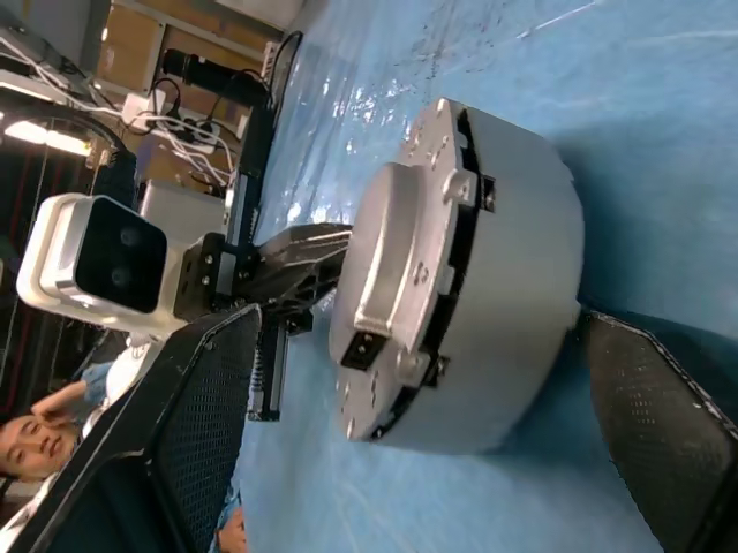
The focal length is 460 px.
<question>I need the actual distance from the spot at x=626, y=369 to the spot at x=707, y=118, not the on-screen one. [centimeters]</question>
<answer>6.0 centimeters</answer>
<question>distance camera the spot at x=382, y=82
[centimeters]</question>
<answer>31.3 centimeters</answer>
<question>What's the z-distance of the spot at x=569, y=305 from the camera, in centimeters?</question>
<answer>9.0 centimeters</answer>
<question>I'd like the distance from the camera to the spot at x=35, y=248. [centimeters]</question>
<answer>17.0 centimeters</answer>
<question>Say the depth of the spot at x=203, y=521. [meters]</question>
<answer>0.069 meters</answer>
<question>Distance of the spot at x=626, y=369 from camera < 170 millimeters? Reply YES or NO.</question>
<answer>YES</answer>
